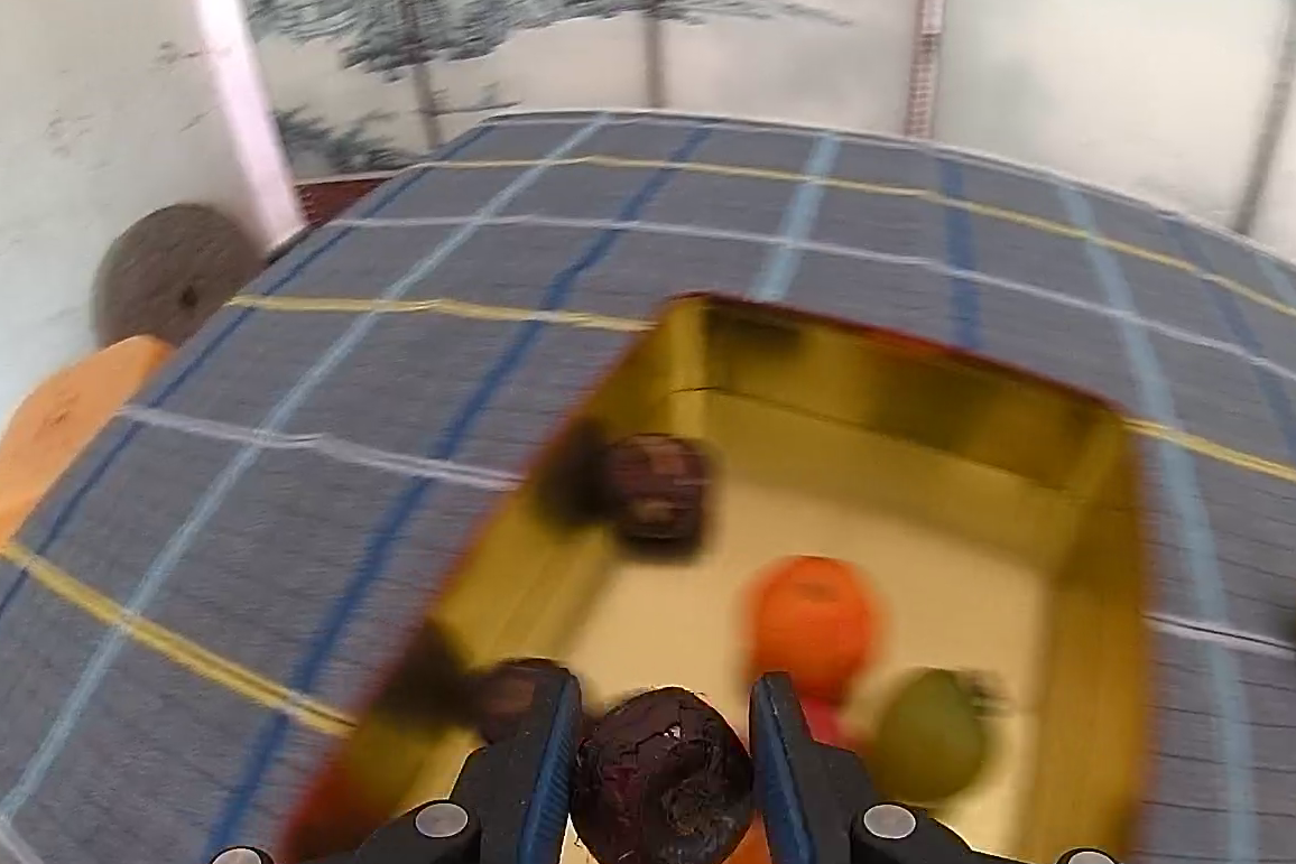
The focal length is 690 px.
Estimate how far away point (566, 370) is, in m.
0.301
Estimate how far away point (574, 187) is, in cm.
44.5
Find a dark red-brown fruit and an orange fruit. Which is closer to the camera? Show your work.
Dark red-brown fruit: at (660, 780), depth: about 10.5 cm
Orange fruit: at (811, 603), depth: about 17.7 cm
Compare the depths: 10.5 < 17.7
Closer to the camera: dark red-brown fruit
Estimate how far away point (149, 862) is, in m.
0.155
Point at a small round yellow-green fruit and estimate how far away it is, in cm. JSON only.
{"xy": [928, 750], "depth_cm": 15.1}
